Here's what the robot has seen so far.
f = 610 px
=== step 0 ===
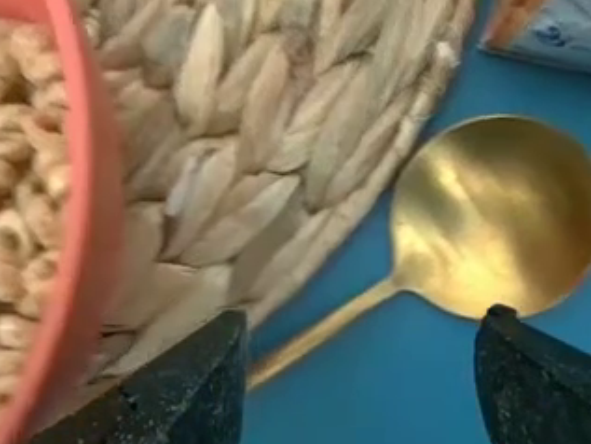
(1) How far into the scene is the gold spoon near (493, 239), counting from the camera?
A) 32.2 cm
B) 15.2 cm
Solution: B
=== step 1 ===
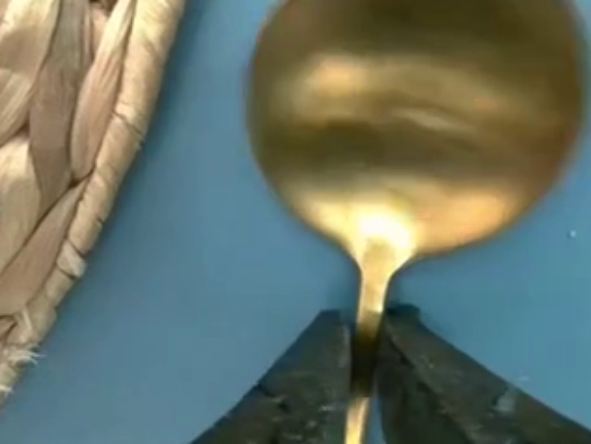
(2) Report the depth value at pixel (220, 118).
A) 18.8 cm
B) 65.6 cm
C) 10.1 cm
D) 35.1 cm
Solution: C
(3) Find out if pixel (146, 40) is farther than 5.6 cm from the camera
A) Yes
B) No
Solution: A
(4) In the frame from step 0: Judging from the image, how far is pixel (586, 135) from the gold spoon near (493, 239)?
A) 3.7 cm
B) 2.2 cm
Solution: A
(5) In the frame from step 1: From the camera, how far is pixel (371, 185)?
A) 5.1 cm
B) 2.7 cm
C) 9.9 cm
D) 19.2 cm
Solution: C
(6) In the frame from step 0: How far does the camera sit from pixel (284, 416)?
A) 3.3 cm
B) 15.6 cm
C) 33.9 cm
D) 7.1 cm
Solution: B
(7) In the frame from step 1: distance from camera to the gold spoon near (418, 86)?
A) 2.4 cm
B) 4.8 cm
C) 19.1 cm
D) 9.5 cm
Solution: D
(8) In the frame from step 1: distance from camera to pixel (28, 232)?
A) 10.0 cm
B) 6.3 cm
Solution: A
